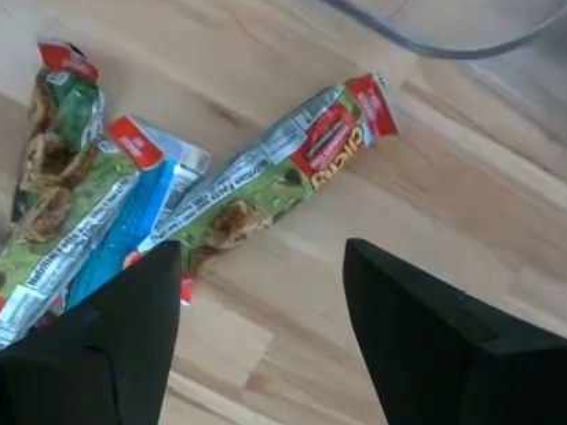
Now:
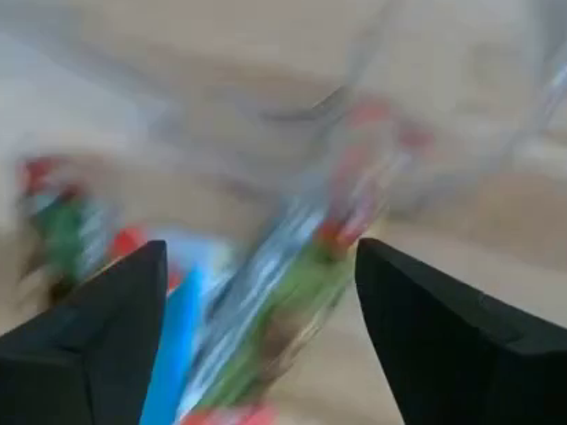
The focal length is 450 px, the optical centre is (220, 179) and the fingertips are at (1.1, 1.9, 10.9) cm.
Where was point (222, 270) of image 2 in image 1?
[200, 168]
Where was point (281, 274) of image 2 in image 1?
[251, 179]
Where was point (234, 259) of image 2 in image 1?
[207, 161]
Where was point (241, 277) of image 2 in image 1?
[212, 176]
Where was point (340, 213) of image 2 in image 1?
[310, 151]
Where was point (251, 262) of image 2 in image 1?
[227, 166]
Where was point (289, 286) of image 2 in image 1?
[253, 190]
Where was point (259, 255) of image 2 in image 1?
[236, 162]
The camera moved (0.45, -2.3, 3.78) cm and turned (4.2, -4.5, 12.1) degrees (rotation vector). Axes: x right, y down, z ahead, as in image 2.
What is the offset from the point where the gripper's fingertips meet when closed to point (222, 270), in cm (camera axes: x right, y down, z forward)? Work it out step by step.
In image 1: (200, 168)
Lens distortion: small
Corrected for the turn = (200, 168) rotated by (-4.2, 4.5, -12.1) degrees = (237, 201)
Parallax in y = 201 - 270 = -69 px
Pixels from centre = 201 - 179 = 22 px
Depth = (focal length * move down - pixels from centre * move ahead) / parallax = (450 * (-2.3) - 22 * 3.78) / (-69) = (-1035 - 83.16) / (-69) = -1118.16 / (-69) = 16.2 cm
Right of the camera = (x - centre x) * depth / focal length = (222 - 220) * 16.2 / 450 = 0.1 cm
Down from the camera = (y - centre y) * depth / focal length = (270 - 179) * 16.2 / 450 = 3.3 cm
From the fingertips = (right, down, depth) - fingertips = (0.1, 3.3, 16.2) - (1.1, 1.9, 10.9) = (-1.0, 1.4, 5.3) cm
Is that point where the fingertips would close? no
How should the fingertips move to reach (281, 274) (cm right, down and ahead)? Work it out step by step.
In image 1: (251, 179)
Lens distortion: small
Corrected for the turn = (251, 179) rotated by (-4.2, 4.5, -12.1) degrees = (289, 202)
Parallax in y = 202 - 274 = -72 px
Pixels from centre = 202 - 179 = 23 px
Depth = (focal length * move down - pixels from centre * move ahead) / parallax = (450 * (-2.3) - 23 * 3.78) / (-72) = (-1035 - 86.94) / (-72) = -1121.94 / (-72) = 15.6 cm
Right of the camera = (x - centre x) * depth / focal length = (281 - 220) * 15.6 / 450 = 2.1 cm
Down from the camera = (y - centre y) * depth / focal length = (274 - 179) * 15.6 / 450 = 3.3 cm
From the fingertips = (right, down, depth) - fingertips = (2.1, 3.3, 15.6) - (1.1, 1.9, 10.9) = (1.0, 1.4, 4.7) cm
Is that point where the fingertips would close? no
